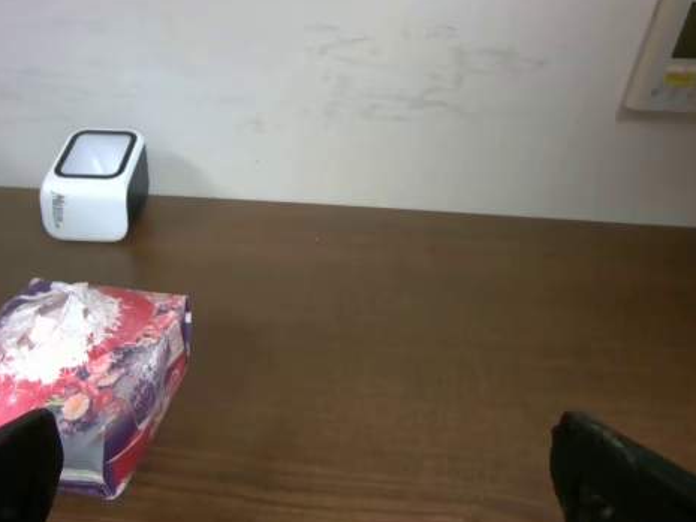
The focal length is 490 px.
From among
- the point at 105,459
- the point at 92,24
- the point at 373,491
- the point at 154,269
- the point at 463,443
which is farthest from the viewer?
the point at 92,24

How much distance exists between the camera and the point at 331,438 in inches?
12.00

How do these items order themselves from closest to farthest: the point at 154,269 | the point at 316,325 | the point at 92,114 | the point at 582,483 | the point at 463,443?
the point at 582,483 < the point at 463,443 < the point at 316,325 < the point at 154,269 < the point at 92,114

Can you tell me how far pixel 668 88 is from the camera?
0.552 metres

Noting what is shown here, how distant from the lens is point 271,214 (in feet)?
1.939

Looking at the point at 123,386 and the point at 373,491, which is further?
the point at 373,491

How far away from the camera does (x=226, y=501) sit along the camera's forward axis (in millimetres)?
260

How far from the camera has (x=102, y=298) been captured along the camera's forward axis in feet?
0.989

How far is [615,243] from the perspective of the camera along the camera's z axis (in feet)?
1.959

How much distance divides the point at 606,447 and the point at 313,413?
0.258m

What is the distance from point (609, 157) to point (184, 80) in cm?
50.8

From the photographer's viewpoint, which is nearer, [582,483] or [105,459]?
[582,483]

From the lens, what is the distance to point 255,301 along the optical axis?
1.405 feet

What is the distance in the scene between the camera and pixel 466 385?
14.22 inches

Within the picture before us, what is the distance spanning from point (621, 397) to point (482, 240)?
0.244 m

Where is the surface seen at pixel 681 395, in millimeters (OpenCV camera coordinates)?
(242, 98, 378)

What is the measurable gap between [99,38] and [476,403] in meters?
0.539

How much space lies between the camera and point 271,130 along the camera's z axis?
1.897ft

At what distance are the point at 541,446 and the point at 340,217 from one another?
0.353 metres

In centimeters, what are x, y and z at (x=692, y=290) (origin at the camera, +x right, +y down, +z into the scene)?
(34.1, 3.0, 51.7)

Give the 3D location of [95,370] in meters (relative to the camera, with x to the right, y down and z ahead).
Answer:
(-0.139, 0.060, 0.254)

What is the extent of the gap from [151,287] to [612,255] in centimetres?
49.4

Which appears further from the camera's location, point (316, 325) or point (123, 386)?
point (316, 325)
